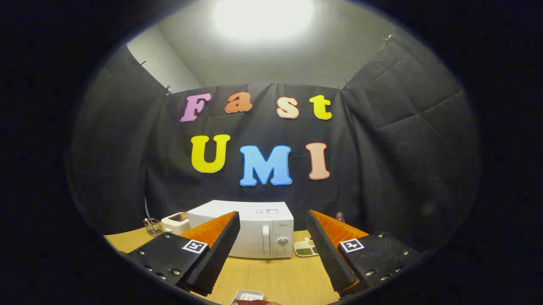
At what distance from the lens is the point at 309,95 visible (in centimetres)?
108.3

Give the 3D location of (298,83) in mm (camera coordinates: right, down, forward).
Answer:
(220, -824, 1150)

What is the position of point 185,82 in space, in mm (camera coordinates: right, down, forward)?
(-1687, -1629, 1809)

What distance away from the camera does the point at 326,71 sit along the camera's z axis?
200.6 cm

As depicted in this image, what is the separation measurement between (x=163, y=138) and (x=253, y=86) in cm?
95.2

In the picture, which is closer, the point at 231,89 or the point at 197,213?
the point at 197,213

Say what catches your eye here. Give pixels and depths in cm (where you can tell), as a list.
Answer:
- white boxy microwave (254, 231): 40.3 cm
- bright ceiling light (263, 17)
- wire basket (154, 228)
- white toaster (176, 222): 41.7 cm
- light wooden bench (272, 275)

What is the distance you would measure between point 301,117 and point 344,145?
1.322ft

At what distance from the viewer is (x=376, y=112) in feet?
2.185

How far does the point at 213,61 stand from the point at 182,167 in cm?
249.2

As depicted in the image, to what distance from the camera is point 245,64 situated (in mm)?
2002

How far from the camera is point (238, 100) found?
104.3cm

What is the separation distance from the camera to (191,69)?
1899 mm

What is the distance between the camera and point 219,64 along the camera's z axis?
1937 millimetres

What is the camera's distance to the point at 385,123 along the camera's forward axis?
1.977ft

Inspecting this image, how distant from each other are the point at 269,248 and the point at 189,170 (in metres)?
0.809

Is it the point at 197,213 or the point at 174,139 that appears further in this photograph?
the point at 174,139
